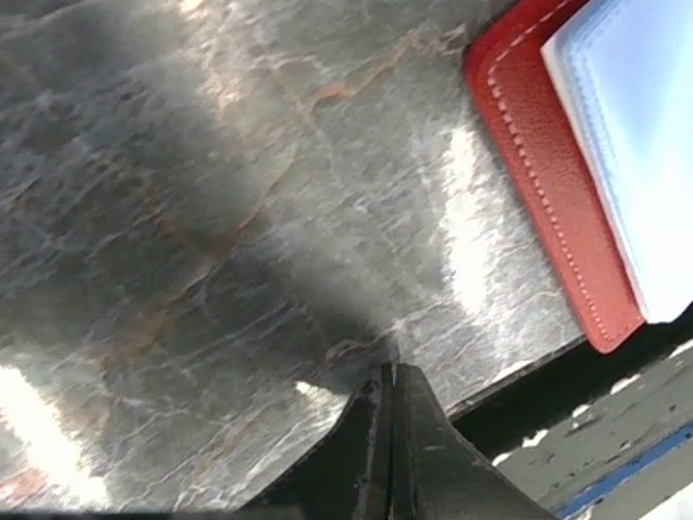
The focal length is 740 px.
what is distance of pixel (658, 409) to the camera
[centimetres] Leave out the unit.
23.8
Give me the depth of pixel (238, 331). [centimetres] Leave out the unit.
12.3
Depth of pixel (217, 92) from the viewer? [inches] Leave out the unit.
3.8
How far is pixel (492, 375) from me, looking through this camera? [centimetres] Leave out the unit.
17.2
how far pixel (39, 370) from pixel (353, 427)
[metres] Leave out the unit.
0.046
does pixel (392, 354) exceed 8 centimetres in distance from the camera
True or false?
True
